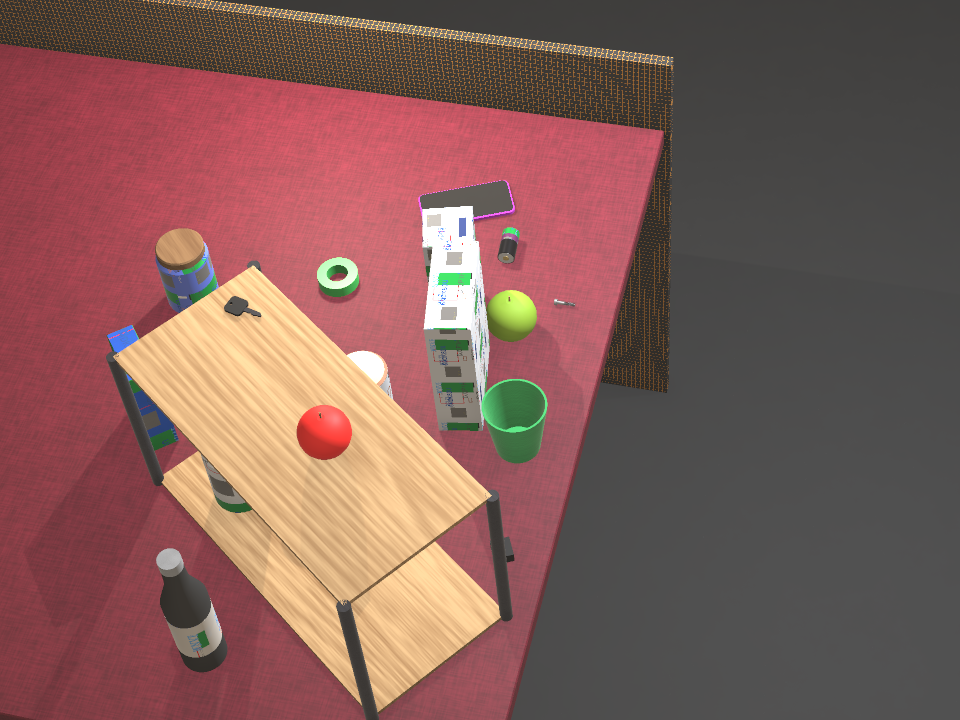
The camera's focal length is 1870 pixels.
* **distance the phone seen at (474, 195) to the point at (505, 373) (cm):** 34
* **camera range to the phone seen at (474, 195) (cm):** 287
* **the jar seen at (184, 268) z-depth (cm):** 269
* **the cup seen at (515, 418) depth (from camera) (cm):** 260
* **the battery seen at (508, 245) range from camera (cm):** 279
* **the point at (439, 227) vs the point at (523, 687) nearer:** point at (439, 227)
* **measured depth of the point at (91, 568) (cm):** 252
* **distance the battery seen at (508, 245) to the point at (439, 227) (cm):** 21
